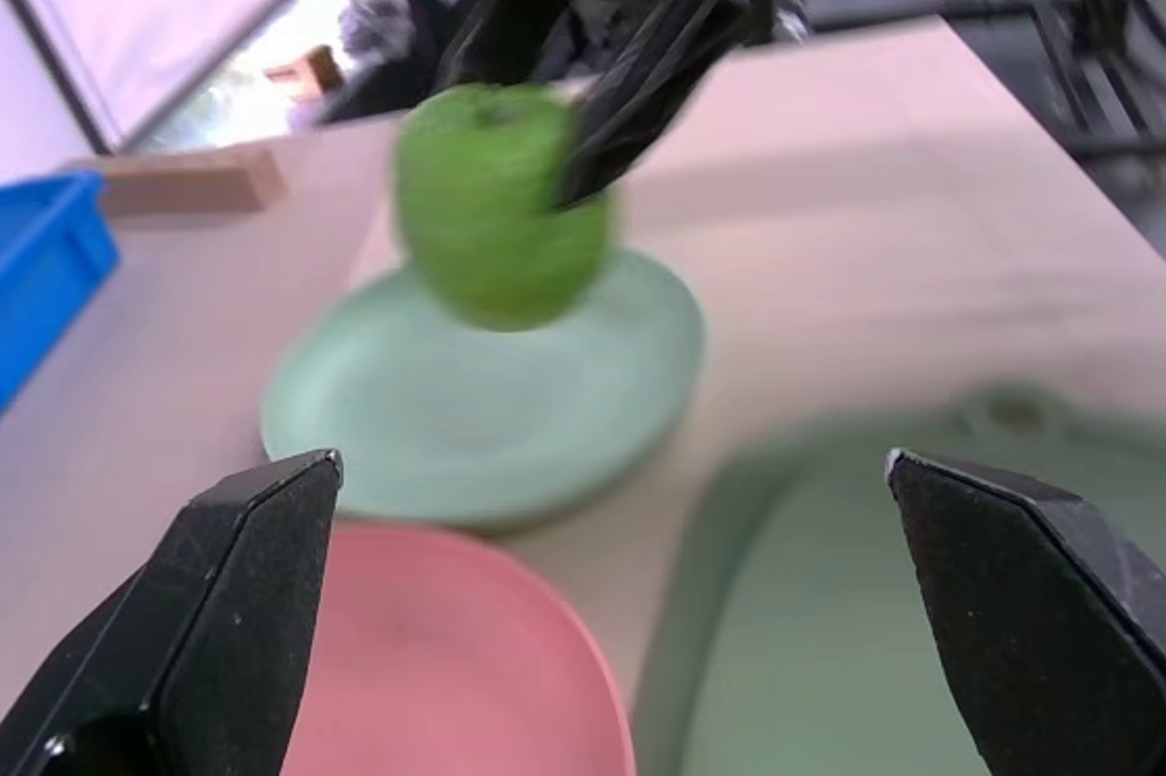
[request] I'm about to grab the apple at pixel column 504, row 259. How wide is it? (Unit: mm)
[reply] Close to 60 mm.
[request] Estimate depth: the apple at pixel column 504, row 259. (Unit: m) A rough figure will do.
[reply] I'd estimate 0.22 m.
